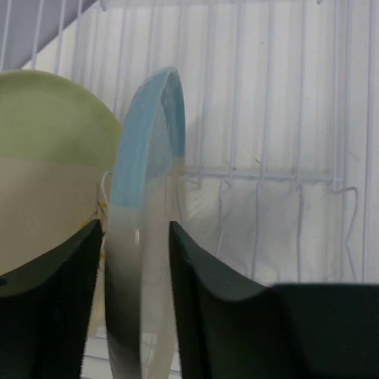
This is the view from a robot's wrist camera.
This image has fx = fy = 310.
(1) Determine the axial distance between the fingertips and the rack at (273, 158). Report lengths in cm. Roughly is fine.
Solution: approx. 14 centimetres
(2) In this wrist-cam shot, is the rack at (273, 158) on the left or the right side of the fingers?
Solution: right
